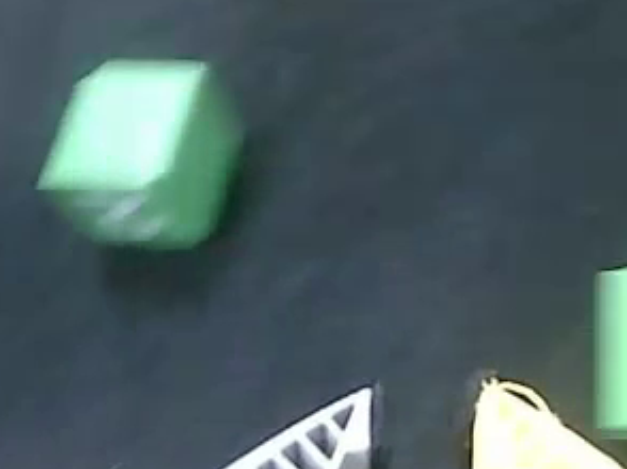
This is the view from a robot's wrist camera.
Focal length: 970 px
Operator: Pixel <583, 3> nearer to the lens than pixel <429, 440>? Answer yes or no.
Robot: no
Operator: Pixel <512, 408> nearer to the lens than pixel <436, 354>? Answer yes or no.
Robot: yes
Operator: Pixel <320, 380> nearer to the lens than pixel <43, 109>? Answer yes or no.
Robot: yes
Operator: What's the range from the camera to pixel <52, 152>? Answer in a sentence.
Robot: Pixel <52, 152> lies at roughly 25.9 cm from the camera.
